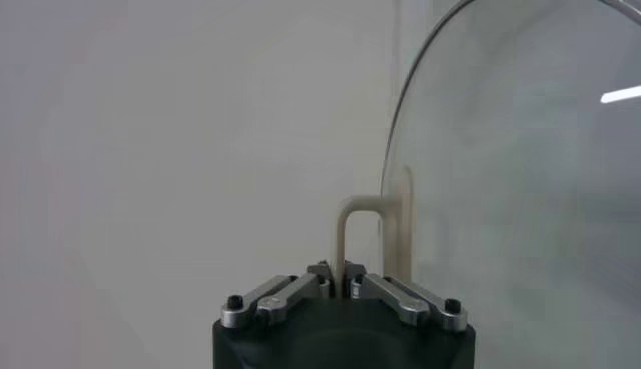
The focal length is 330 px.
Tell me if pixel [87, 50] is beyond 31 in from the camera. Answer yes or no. no
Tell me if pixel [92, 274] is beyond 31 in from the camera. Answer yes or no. no
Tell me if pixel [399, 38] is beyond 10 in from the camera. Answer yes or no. yes
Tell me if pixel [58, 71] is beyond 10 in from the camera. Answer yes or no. yes
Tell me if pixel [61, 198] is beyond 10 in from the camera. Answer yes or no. yes
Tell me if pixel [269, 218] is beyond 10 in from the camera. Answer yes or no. yes
